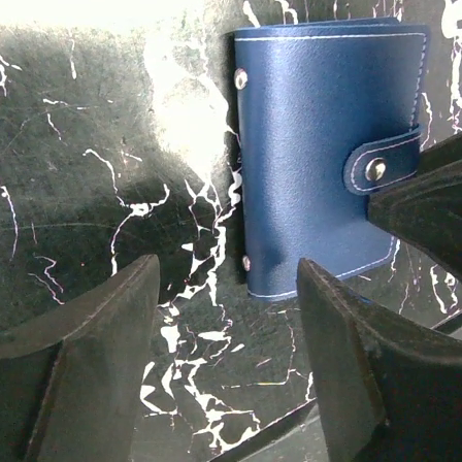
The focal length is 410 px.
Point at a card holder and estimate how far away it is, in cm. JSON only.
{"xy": [329, 90], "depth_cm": 14.0}
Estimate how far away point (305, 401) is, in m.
0.228
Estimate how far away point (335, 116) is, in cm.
14.5
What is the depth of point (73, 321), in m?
0.084
